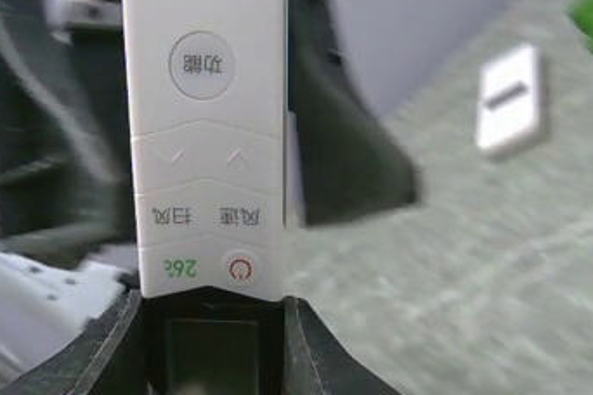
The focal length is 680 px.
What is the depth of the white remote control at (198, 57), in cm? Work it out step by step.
Actual span ≈ 2.9 cm
Edges: (126, 58), (284, 56)
Apparent span = √((284 - 126)² + (58 - 56)²) = 158 px
Depth = focal length · actual span / apparent span = 680 · 2.9 / 158 = 12.5 cm
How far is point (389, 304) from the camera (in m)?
0.545
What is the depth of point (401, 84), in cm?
81.5
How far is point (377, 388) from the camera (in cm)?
9.1
